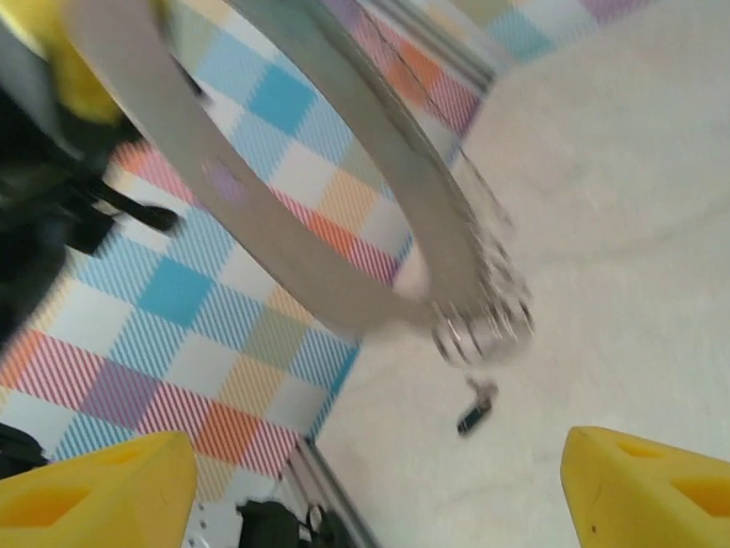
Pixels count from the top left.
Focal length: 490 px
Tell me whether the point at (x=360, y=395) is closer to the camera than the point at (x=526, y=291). no
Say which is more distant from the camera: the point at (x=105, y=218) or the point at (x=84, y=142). Between the point at (x=105, y=218) and the point at (x=84, y=142), the more distant from the lens is the point at (x=105, y=218).
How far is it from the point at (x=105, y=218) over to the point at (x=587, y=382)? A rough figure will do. A straight line from the point at (x=105, y=218) to the point at (x=587, y=382) would be 37 centimeters long.
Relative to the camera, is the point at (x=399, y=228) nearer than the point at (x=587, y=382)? no
